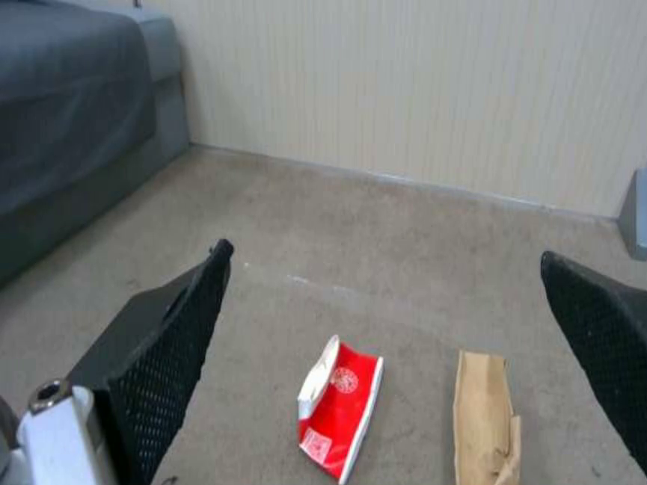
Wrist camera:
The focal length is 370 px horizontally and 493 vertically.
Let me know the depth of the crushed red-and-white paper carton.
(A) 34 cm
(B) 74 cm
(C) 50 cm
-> C
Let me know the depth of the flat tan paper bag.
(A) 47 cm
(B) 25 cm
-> A
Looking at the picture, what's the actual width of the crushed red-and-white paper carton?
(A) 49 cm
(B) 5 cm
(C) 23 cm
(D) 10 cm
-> D
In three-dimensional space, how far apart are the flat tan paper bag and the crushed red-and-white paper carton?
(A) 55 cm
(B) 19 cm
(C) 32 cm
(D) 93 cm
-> B
